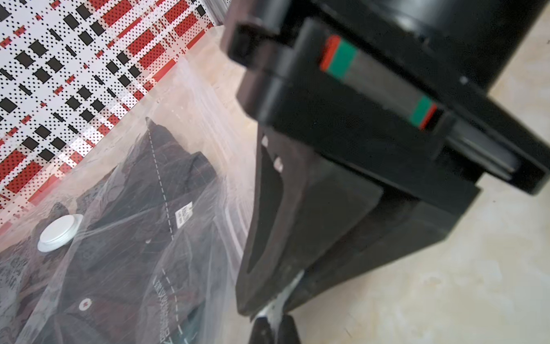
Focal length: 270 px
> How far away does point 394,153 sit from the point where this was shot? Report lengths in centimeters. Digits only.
6.5
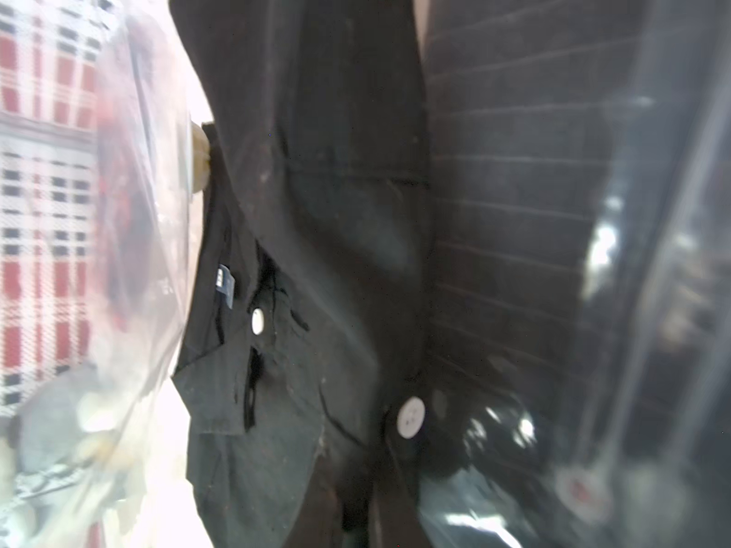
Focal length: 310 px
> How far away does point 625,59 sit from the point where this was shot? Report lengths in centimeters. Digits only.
7.7
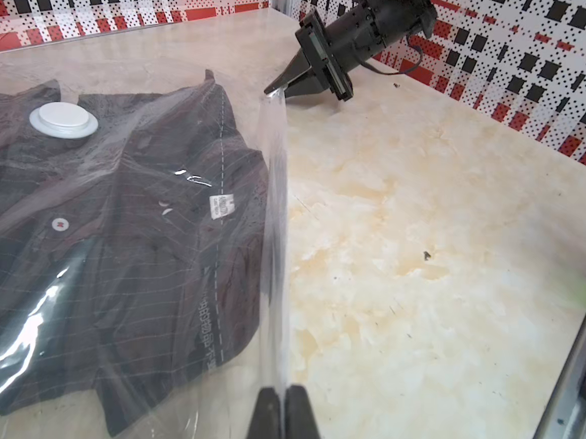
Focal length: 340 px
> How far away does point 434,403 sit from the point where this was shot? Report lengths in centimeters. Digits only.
23.6
